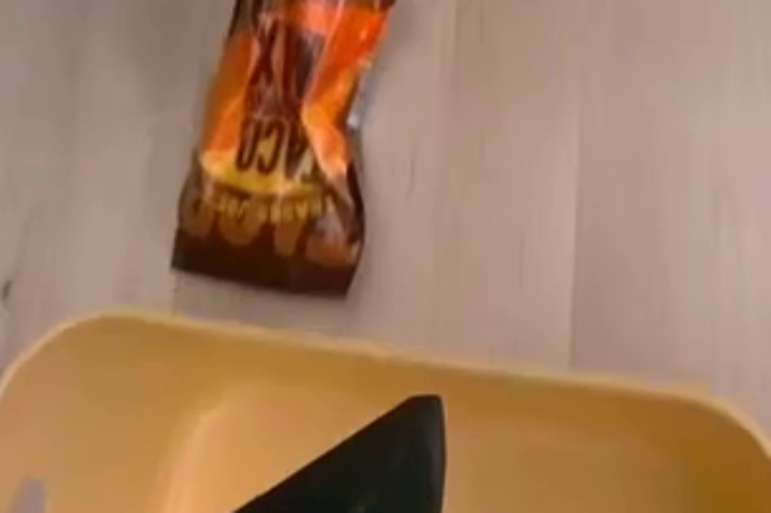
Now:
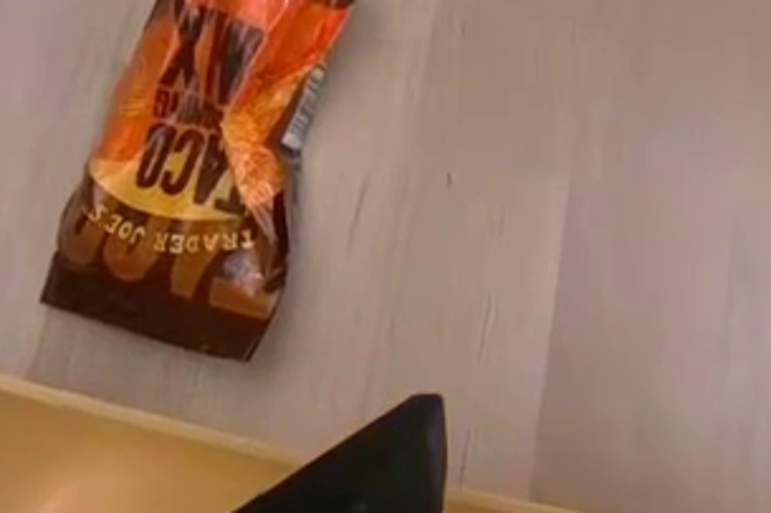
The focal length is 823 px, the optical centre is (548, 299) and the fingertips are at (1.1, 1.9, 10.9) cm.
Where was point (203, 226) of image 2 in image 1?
[294, 197]
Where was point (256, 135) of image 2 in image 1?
[327, 120]
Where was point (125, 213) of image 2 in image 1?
[230, 192]
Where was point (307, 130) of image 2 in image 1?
[364, 110]
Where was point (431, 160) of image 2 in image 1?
[466, 124]
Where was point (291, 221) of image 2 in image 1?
[362, 183]
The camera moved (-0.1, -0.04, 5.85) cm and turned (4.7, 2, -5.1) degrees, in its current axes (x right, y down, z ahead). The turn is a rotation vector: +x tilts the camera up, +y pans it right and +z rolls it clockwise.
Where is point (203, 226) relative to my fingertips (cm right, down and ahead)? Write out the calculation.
In image 1: (294, 197)
Lens distortion: small
With the camera's turn undone = (294, 197) rotated by (-4.7, -2, 5.1) degrees = (272, 241)
Disparity in x = 272 - 203 = 69 px
Pixels from centre = 272 - 548 = -276 px
Depth = (focal length * move right - pixels from centre * move ahead) / disparity = (823 * (-0.1) - (-276) * 5.85) / 69 = (-82.3 - (-1614.6)) / 69 = 1532.3 / 69 = 22.2 cm
Right of the camera = (x - centre x) * depth / focal length = (203 - 548) * 22.2 / 823 = -9.3 cm
Down from the camera = (y - centre y) * depth / focal length = (226 - 299) * 22.2 / 823 = -2.0 cm
Offset = (right, down, depth) - fingertips = (-9.3, -2.0, 22.2) - (1.1, 1.9, 10.9) = (-10.4, -3.9, 11.3) cm
Is that point where the fingertips would close? no
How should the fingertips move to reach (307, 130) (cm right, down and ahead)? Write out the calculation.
In image 1: (364, 110)
Lens distortion: small
With the camera's turn undone = (364, 110) rotated by (-4.7, -2, 5.1) degrees = (351, 162)
Disparity in x = 351 - 307 = 44 px
Pixels from centre = 351 - 548 = -197 px
Depth = (focal length * move right - pixels from centre * move ahead) / disparity = (823 * (-0.1) - (-197) * 5.85) / 44 = (-82.3 - (-1152.45)) / 44 = 1070.15 / 44 = 24.3 cm
Right of the camera = (x - centre x) * depth / focal length = (307 - 548) * 24.3 / 823 = -7.1 cm
Down from the camera = (y - centre y) * depth / focal length = (130 - 299) * 24.3 / 823 = -5.0 cm
Offset = (right, down, depth) - fingertips = (-7.1, -5.0, 24.3) - (1.1, 1.9, 10.9) = (-8.2, -6.9, 13.4) cm
Is that point where the fingertips would close? no
